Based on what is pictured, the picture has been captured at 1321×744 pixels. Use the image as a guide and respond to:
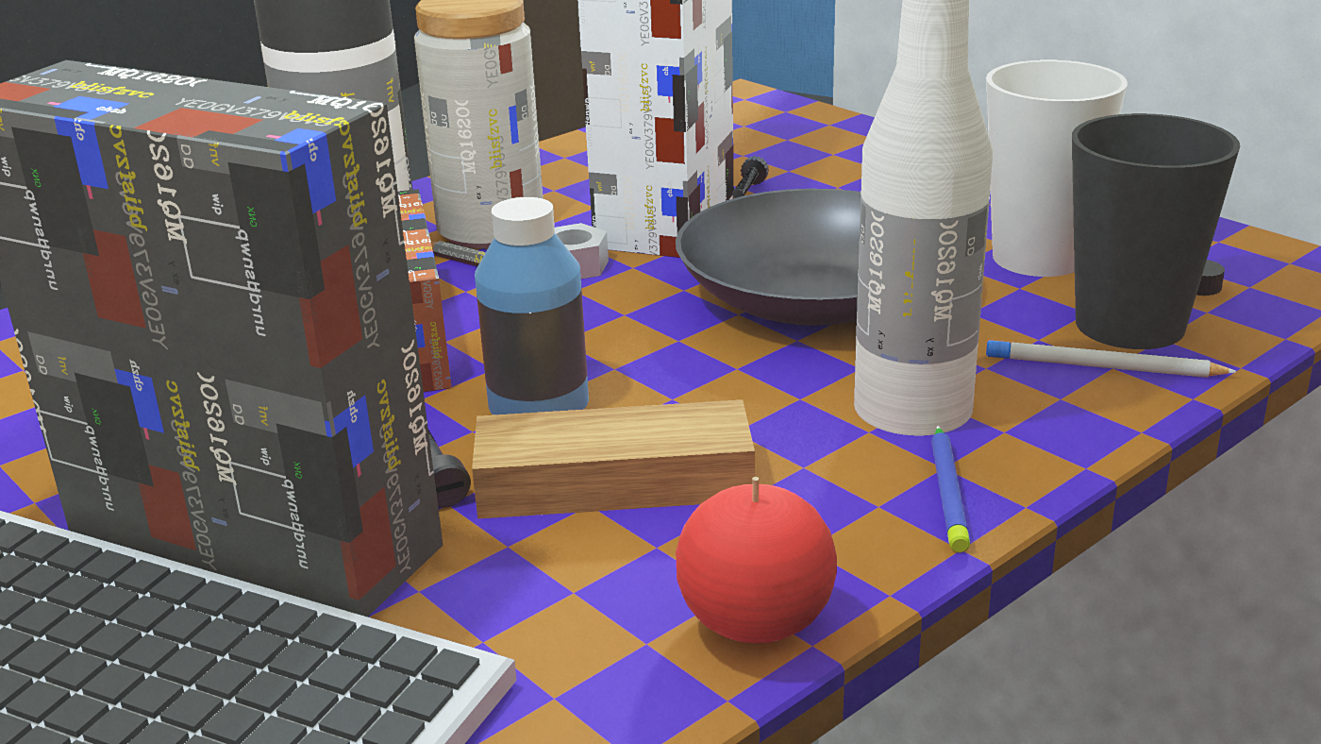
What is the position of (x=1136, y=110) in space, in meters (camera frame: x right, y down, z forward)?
(0.365, -0.200, 1.116)

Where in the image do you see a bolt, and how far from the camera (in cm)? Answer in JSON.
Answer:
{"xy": [751, 175], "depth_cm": 100.7}

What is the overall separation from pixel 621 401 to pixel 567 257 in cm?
8.6

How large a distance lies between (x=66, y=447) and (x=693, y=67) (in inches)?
16.66

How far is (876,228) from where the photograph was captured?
68.1 centimetres

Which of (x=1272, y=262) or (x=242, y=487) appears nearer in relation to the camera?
(x=242, y=487)

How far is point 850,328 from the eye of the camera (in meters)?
0.825

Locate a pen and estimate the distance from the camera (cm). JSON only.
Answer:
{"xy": [1105, 359], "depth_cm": 76.9}

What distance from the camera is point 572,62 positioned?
6.633 ft

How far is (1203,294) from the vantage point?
2.774ft

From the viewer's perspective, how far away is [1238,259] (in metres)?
0.889

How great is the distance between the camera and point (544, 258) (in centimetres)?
70.8

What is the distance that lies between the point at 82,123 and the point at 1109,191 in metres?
0.491

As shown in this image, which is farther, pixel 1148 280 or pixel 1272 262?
pixel 1272 262

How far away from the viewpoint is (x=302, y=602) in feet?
1.950

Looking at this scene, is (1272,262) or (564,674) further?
(1272,262)

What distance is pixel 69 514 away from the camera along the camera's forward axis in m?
0.664

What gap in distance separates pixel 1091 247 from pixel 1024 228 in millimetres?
91

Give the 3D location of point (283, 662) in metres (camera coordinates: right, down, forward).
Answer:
(-0.144, 0.111, 0.557)
